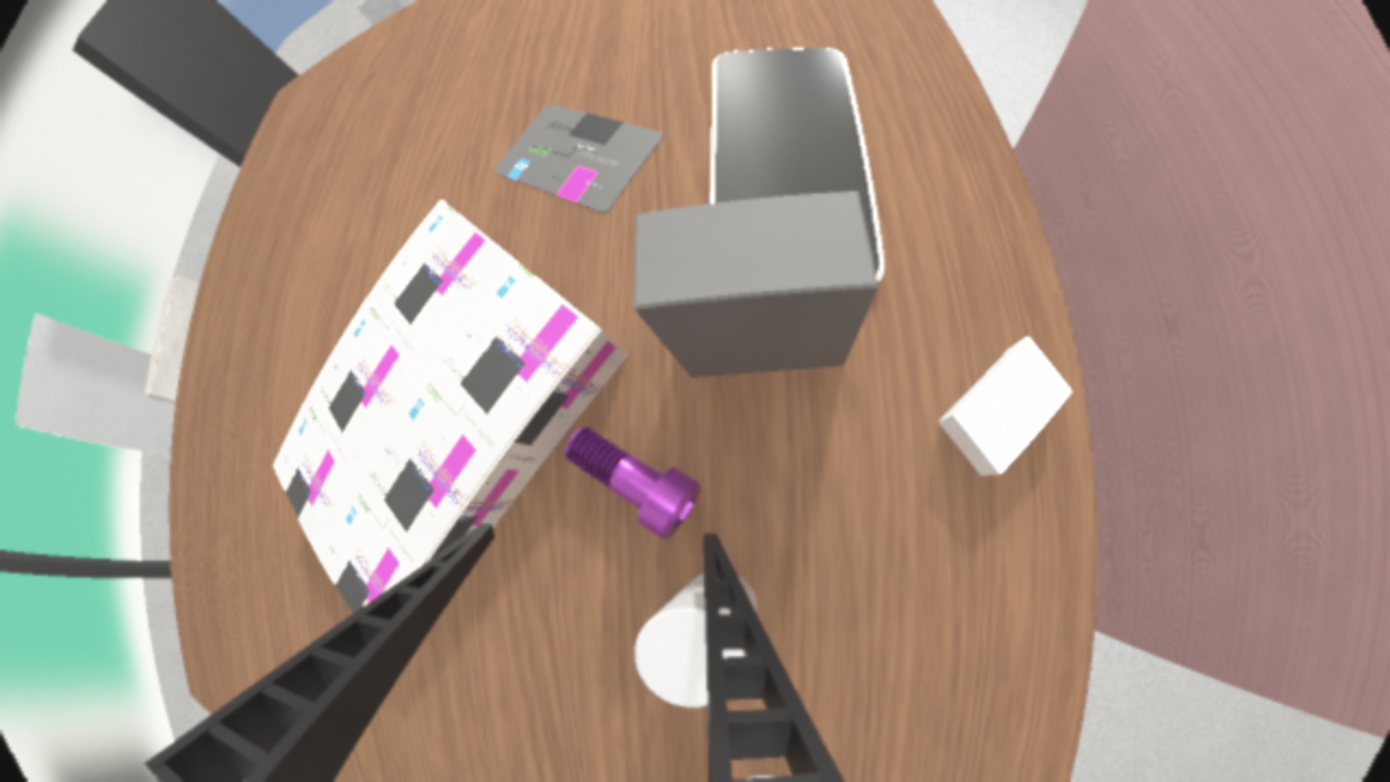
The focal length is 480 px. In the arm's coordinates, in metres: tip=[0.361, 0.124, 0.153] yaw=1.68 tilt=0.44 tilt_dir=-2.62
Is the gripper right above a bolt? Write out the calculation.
Bolt: pixel (635, 481)
Where the gripper would land: (648, 525)
Offset right in the image ≈ 0.001 m
Offset up in the image ≈ 0.017 m
Image right, in the arm's axes = (cos(yaw), sin(yaw)) = (cos(1.68), sin(1.68)) = (-0.109, 0.994)
Image up, in the arm's axes = (-sin(yaw), cos(yaw)) = (-0.994, -0.109)
Move = offset right · image right + offset up · image up = 0.001 · (-0.109, 0.994) + 0.017 · (-0.994, -0.109) = (-0.017, -0.001) m
Goal = tip + move = (0.361, 0.124) + (-0.017, -0.001) = (0.344, 0.123) m
Length of the move = √((-0.017)² + (-0.001)²) = 0.017 m
Lined up (within 0.02 m)? 0.017 < 0.02, so yes
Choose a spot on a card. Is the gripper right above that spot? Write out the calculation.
Card: pixel (578, 155)
Where the gripper would land: (648, 525)
Offset right in the image ≈ -0.046 m
Offset up in the image ≈ 0.181 m
Image right, in the arm's axes = (cos(yaw), sin(yaw)) = (cos(1.68), sin(1.68)) = (-0.109, 0.994)
Image up, in the arm's axes = (-sin(yaw), cos(yaw)) = (-0.994, -0.109)
Move = offset right · image right + offset up · image up = -0.046 · (-0.109, 0.994) + 0.181 · (-0.994, -0.109) = (-0.175, -0.065) m
Goal = tip + move = (0.361, 0.124) + (-0.175, -0.065) = (0.186, 0.059) m
Length of the move = √((-0.175)² + (-0.065)²) = 0.187 m
Lined up (within 0.02 m)? 0.187 ≥ 0.02, so no
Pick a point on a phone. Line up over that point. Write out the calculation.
Phone: pixel (789, 131)
Where the gripper would land: (648, 525)
Offset right in the image ≈ 0.063 m
Offset up in the image ≈ 0.174 m
Image right, in the arm's axes = (cos(yaw), sin(yaw)) = (cos(1.68), sin(1.68)) = (-0.109, 0.994)
Image up, in the arm's axes = (-sin(yaw), cos(yaw)) = (-0.994, -0.109)
Move = offset right · image right + offset up · image up = 0.063 · (-0.109, 0.994) + 0.174 · (-0.994, -0.109) = (-0.180, 0.044) m
Goal = tip + move = (0.361, 0.124) + (-0.180, 0.044) = (0.181, 0.168) m
Length of the move = √((-0.180)² + 0.044²) = 0.185 m
Lined up before moving (within 0.02 m)? 0.185 ≥ 0.02, so no
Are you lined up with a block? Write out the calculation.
Block: pixel (1006, 409)
Where the gripper would land: (648, 525)
Offset right in the image ≈ 0.136 m
Offset up in the image ≈ 0.039 m
Image right, in the arm's axes = (cos(yaw), sin(yaw)) = (cos(1.68), sin(1.68)) = (-0.109, 0.994)
Image up, in the arm's axes = (-sin(yaw), cos(yaw)) = (-0.994, -0.109)
Move = offset right · image right + offset up · image up = 0.136 · (-0.109, 0.994) + 0.039 · (-0.994, -0.109) = (-0.054, 0.131) m
Goal = tip + move = (0.361, 0.124) + (-0.054, 0.131) = (0.307, 0.255) m
Length of the move = √((-0.054)² + 0.131²) = 0.142 m
Lined up (within 0.02 m)? 0.142 ≥ 0.02, so no
